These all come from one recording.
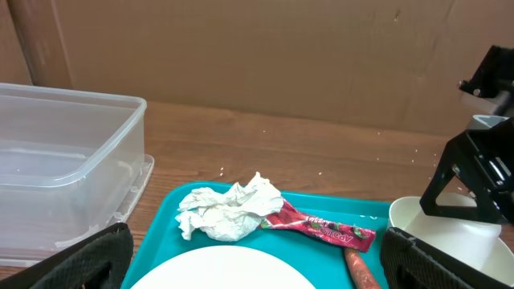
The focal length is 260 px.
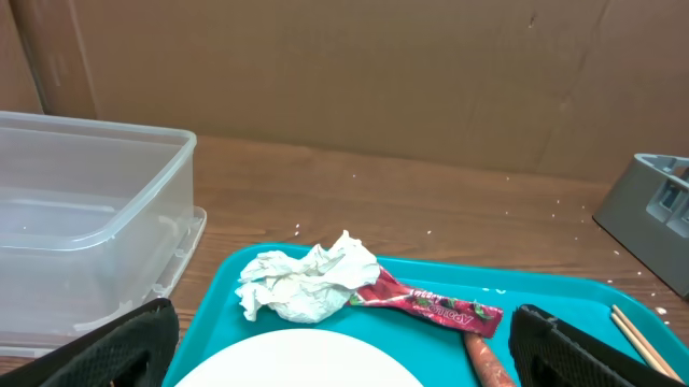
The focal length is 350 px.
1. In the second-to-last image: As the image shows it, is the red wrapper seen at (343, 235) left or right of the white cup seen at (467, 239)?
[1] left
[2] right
1
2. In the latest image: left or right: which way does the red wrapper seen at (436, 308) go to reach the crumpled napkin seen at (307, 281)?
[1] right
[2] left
2
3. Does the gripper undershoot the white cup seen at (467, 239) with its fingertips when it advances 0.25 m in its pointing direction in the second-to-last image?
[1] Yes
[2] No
2
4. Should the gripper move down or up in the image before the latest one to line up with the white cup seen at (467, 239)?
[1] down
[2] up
1
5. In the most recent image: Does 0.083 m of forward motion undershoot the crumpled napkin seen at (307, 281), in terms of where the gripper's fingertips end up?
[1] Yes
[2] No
1
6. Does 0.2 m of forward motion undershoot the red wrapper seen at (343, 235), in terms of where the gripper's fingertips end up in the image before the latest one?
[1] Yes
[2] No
2
